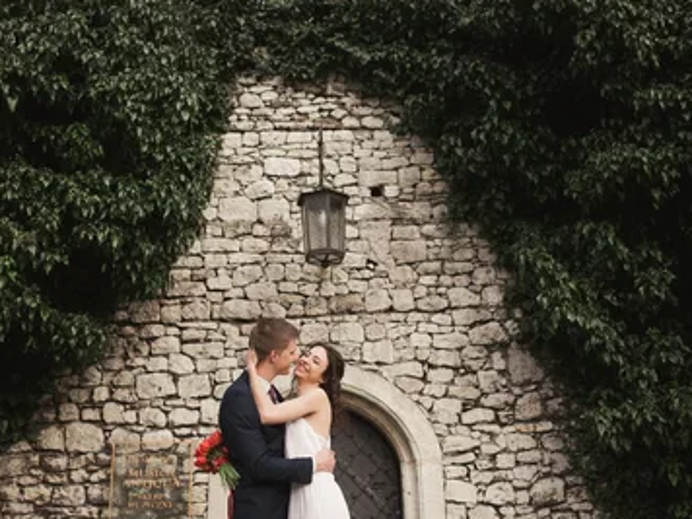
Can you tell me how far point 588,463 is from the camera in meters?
6.38

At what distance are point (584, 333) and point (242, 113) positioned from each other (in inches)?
147

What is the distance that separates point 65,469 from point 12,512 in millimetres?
537

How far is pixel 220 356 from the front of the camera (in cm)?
663

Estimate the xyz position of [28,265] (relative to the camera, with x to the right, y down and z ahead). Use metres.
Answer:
(-2.57, 0.05, 5.97)

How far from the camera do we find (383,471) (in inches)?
261

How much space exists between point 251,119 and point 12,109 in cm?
221

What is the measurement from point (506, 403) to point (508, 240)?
1.47m

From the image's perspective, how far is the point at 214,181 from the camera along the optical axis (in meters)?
7.12

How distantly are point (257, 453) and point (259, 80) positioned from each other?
15.6 ft

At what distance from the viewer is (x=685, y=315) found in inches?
258

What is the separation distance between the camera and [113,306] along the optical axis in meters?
6.68

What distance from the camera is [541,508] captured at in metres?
6.36

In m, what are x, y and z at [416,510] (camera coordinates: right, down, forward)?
(0.60, 2.12, 6.38)

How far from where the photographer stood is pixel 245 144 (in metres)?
7.25

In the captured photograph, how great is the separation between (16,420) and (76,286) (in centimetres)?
125

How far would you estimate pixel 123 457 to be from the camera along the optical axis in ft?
20.7

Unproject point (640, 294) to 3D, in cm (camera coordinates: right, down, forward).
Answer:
(240, 29, 631)
